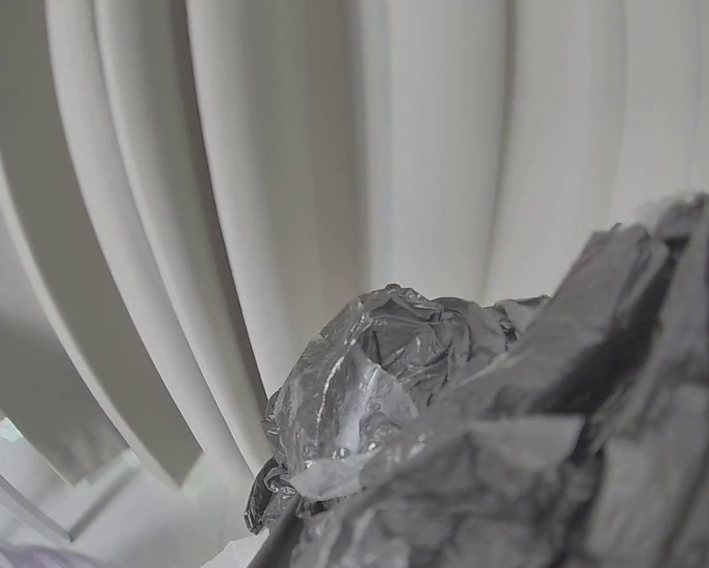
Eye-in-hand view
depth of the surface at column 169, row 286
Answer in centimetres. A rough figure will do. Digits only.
19
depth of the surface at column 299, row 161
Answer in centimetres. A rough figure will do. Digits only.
22
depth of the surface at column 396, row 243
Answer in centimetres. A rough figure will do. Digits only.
28
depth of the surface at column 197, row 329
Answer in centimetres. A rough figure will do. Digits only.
21
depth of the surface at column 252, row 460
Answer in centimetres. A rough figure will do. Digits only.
29
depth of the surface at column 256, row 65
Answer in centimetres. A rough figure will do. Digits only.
16
